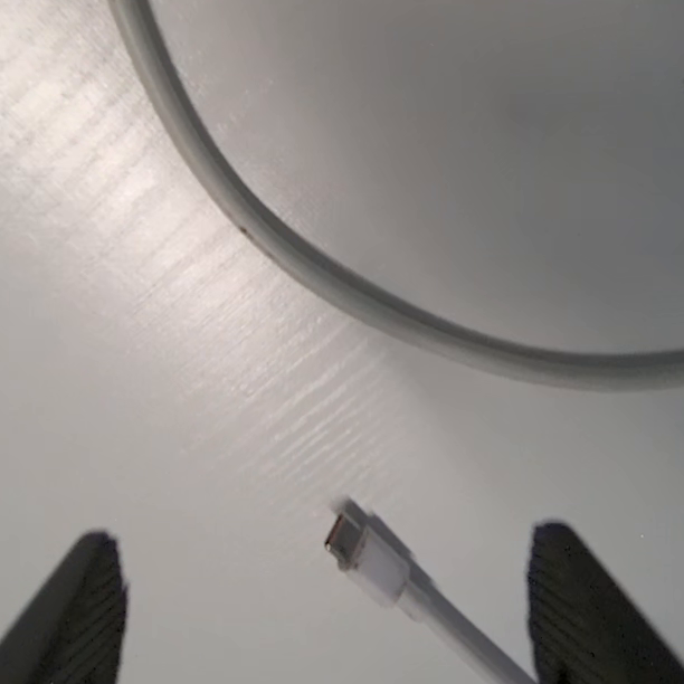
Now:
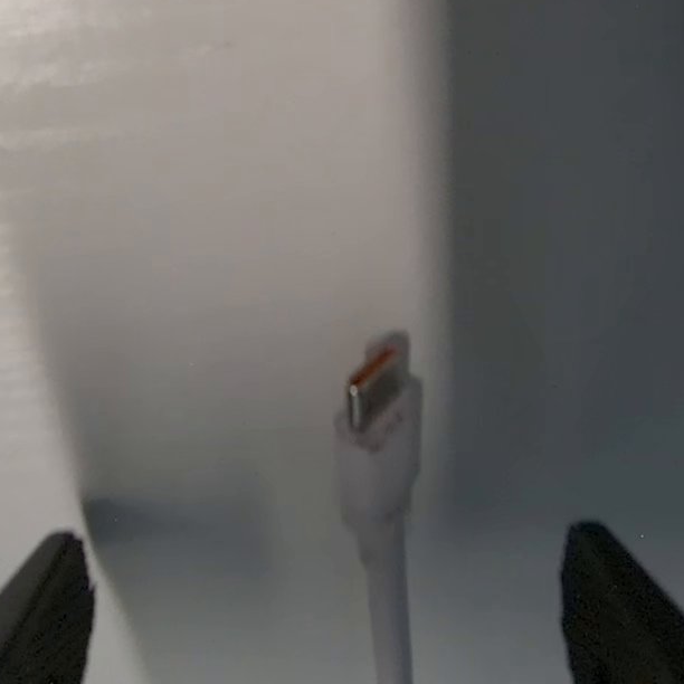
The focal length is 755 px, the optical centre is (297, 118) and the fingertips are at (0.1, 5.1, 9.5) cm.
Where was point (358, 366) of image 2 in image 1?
[329, 530]
